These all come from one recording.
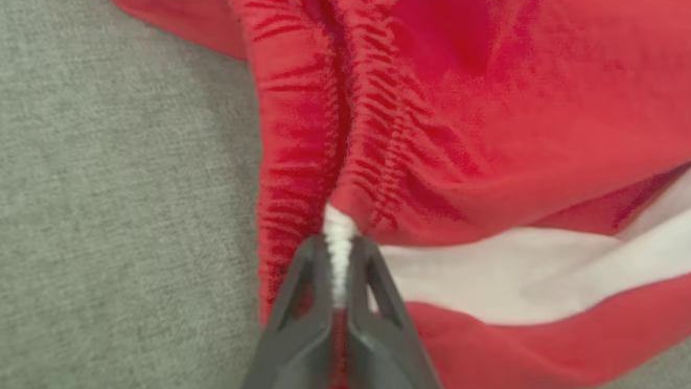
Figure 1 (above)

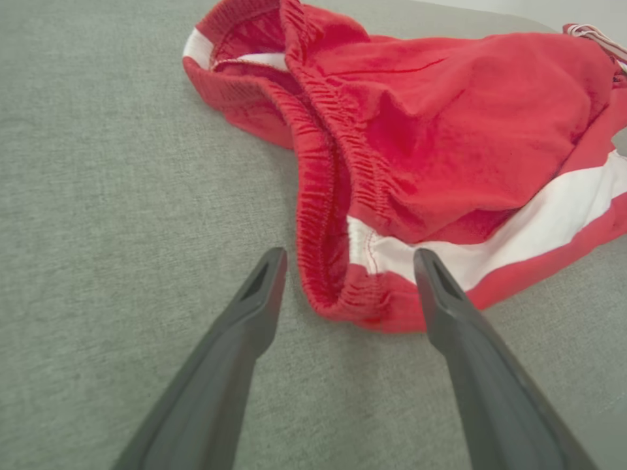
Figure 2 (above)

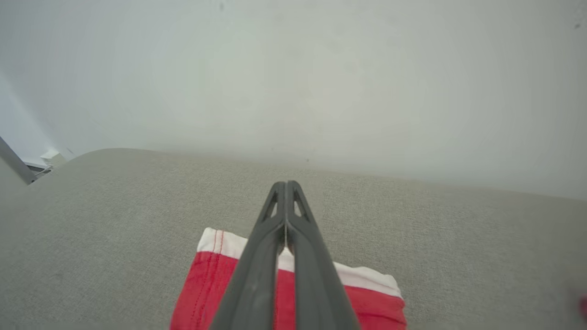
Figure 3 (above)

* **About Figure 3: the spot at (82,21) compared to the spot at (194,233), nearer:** the spot at (194,233)
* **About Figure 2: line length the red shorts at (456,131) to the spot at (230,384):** 160 mm
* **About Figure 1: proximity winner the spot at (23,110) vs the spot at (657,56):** the spot at (23,110)
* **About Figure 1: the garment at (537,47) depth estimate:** 144 mm
